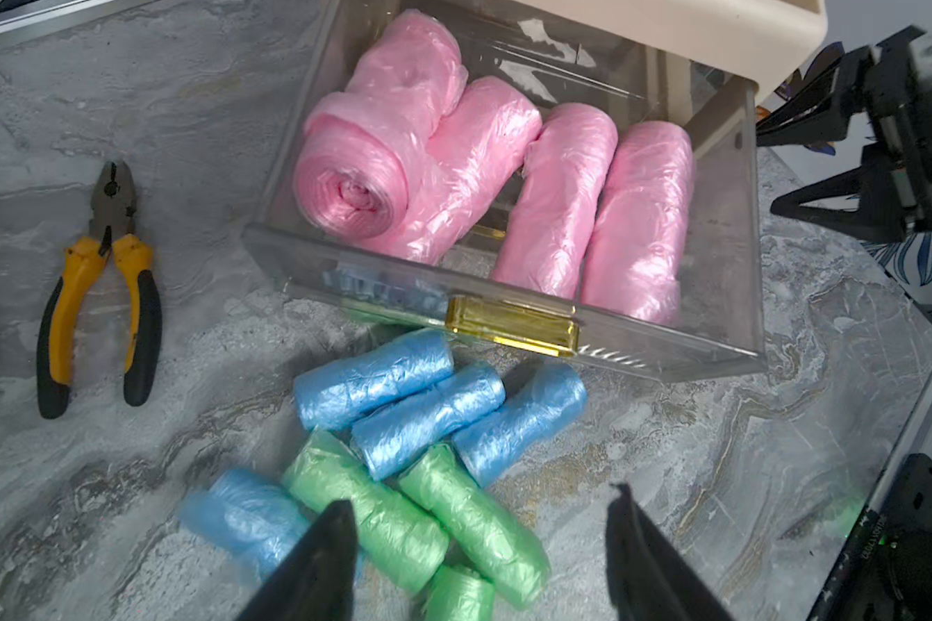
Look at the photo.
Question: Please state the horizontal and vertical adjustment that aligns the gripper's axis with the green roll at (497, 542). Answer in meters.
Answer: Right 0.008 meters / down 0.186 meters.

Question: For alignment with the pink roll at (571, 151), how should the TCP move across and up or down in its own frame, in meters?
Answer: Right 0.038 meters / up 0.037 meters.

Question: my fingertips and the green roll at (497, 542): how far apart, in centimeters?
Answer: ~22.2 centimeters.

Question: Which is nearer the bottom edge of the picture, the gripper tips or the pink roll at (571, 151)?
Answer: The gripper tips.

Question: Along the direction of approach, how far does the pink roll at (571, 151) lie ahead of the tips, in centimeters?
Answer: ~14.2 centimeters.

